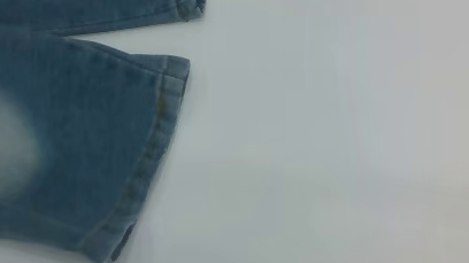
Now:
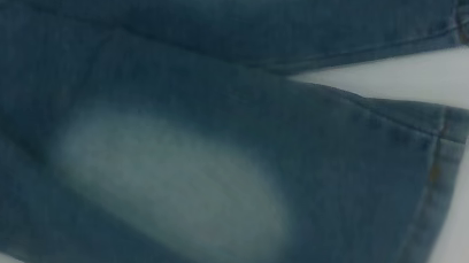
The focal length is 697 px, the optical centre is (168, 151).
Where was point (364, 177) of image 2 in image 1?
[105, 109]
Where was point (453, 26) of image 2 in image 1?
[173, 5]
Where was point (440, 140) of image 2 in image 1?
[164, 77]
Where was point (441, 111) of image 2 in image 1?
[165, 57]
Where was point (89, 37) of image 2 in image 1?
out of view
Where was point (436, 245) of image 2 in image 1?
[164, 159]
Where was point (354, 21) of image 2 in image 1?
[96, 3]
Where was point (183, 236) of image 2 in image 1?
out of view
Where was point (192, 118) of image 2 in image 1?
out of view
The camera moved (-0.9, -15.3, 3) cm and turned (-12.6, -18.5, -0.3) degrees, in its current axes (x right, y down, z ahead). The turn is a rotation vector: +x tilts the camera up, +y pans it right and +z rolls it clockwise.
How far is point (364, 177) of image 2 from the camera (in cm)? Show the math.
In image 1: (105, 109)
Lens distortion: small
Corrected for the turn = (105, 109) rotated by (12.6, 18.5, 0.3) degrees = (337, -54)
Shift in y = -54 - 177 = -231 px
Pixels from centre = -54 - 151 = -205 px
Depth = (focal length × move down - pixels from centre × move ahead) / shift = (697 × (-15.3) - (-205) × 3) / (-231) = (-10664.1 - (-615)) / (-231) = -10049.1 / (-231) = 43.5 cm
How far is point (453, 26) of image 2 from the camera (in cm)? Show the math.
In image 1: (173, 5)
Lens distortion: small
Corrected for the turn = (173, 5) rotated by (12.6, 18.5, 0.3) degrees = (419, -181)
Shift in y = -181 - 26 = -207 px
Pixels from centre = -181 - 151 = -332 px
Depth = (focal length × move down - pixels from centre × move ahead) / shift = (697 × (-15.3) - (-332) × 3) / (-207) = (-10664.1 - (-996)) / (-207) = -9668.1 / (-207) = 46.7 cm
